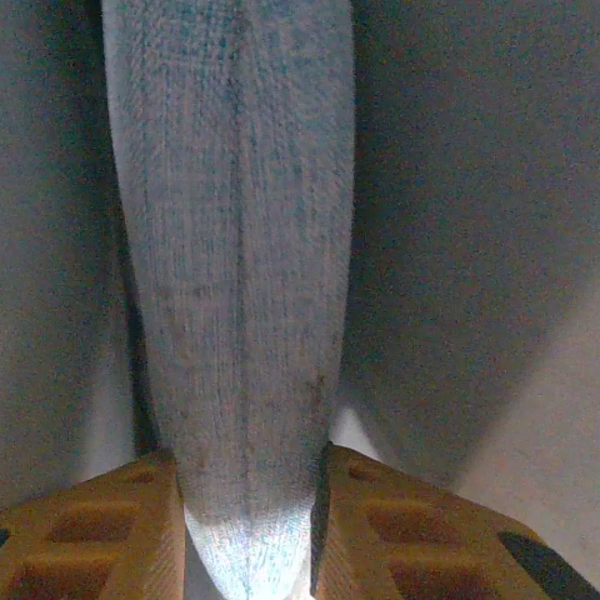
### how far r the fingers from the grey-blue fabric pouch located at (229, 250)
approx. 4.9 centimeters

